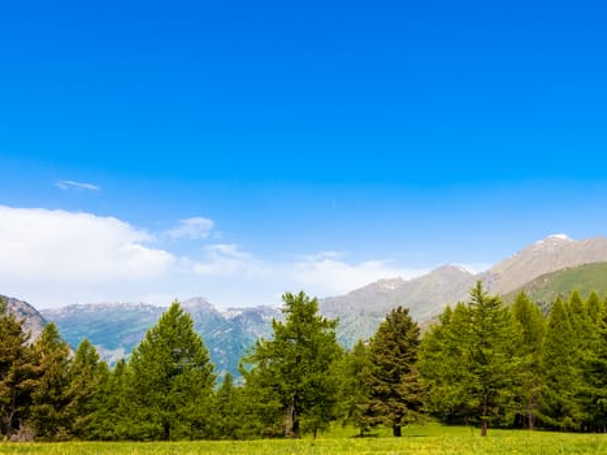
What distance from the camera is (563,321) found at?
61.0 m

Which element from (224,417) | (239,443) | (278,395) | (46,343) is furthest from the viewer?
(224,417)

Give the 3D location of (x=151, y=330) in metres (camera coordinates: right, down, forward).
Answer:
(-12.14, 8.44, 48.82)

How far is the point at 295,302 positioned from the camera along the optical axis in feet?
161

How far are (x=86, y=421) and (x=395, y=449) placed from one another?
4221cm

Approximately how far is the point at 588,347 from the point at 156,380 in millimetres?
37794

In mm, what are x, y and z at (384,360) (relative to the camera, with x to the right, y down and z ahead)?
(7717, 12614, 53663)

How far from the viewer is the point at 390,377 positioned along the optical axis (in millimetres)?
53580

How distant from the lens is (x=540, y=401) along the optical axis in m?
57.5

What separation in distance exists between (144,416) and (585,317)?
43381 mm

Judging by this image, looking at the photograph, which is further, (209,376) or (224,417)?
(224,417)

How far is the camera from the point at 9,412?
5007 cm

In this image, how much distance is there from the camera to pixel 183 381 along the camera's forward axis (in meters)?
47.1

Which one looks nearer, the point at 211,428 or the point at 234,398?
the point at 211,428

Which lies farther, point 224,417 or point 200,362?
point 224,417

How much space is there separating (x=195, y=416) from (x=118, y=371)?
93.1 ft

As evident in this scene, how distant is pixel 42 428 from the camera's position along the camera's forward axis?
176 feet

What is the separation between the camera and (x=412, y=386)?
52132 mm

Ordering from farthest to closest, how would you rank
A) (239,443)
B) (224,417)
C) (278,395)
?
1. (224,417)
2. (278,395)
3. (239,443)

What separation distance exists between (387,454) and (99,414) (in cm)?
4847

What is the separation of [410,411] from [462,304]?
10804mm

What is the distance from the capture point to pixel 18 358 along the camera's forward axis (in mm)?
49838

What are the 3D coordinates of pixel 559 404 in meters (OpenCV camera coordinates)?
(26.31, 18.29, 56.03)
